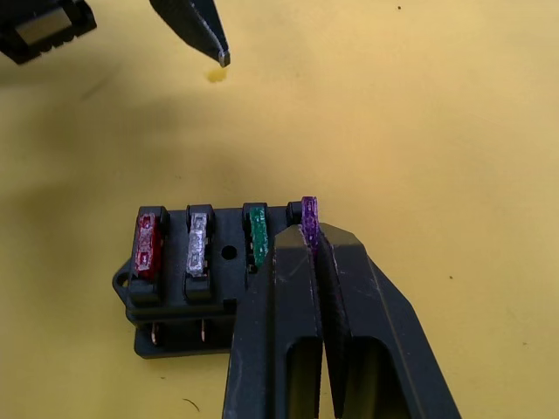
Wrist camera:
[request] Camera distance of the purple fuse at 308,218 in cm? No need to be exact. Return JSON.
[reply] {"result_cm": 11}
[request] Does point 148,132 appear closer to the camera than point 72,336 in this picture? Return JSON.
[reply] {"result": false}
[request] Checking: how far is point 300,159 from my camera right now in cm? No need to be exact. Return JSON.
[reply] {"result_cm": 15}
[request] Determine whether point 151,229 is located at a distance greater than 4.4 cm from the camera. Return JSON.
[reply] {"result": true}
